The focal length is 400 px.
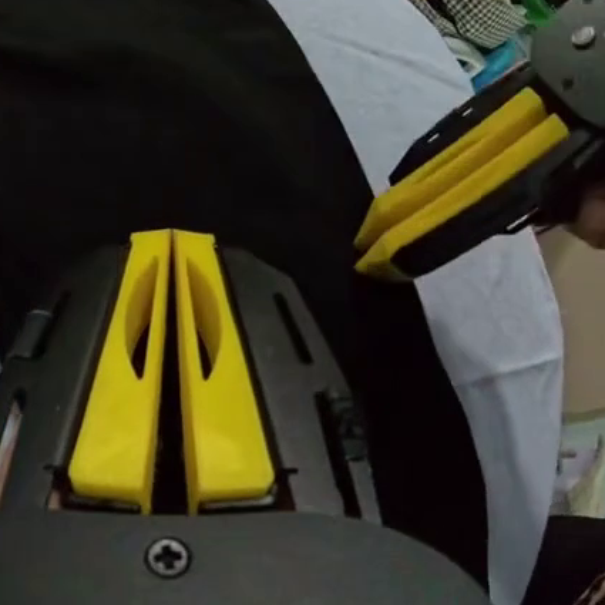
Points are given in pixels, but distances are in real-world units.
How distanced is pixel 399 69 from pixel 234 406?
0.343 m

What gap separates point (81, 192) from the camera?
0.132 m

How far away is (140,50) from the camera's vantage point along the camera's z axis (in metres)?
0.164

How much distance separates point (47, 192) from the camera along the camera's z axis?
124mm

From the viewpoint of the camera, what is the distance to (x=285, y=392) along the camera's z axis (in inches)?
3.21

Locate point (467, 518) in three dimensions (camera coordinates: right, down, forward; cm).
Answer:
(10.4, 12.5, 21.8)

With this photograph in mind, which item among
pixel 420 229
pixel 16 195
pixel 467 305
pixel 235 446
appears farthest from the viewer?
pixel 467 305

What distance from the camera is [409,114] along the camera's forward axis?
297mm

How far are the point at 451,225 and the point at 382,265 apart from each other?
4.0 centimetres

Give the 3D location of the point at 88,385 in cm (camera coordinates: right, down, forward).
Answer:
(-4.0, 1.7, 7.0)

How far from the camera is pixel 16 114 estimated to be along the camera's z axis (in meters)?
0.120

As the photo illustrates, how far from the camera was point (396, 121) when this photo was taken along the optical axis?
11.08 inches

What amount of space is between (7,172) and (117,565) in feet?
0.460

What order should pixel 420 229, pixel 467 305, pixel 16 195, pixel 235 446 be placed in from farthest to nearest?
pixel 467 305
pixel 420 229
pixel 16 195
pixel 235 446

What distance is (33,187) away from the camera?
0.121 metres

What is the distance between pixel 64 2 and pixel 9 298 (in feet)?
0.535

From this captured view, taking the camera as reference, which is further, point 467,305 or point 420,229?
point 467,305

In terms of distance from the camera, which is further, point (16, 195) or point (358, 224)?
point (358, 224)

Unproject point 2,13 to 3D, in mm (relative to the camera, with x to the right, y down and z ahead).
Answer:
(-136, -141, 121)

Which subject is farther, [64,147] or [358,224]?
[358,224]

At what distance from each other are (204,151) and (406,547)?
6.55 inches

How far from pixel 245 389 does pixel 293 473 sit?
19 millimetres

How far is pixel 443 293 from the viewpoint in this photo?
0.251m
